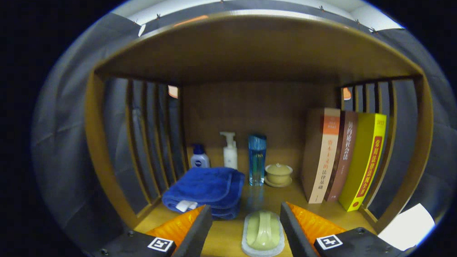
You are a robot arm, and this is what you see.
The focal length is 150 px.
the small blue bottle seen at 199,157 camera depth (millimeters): 475
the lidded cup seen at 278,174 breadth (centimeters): 7.7
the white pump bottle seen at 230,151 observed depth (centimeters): 46.7
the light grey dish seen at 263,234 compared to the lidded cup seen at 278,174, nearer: light grey dish
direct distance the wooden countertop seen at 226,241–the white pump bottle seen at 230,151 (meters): 0.304
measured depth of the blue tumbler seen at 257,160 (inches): 17.5
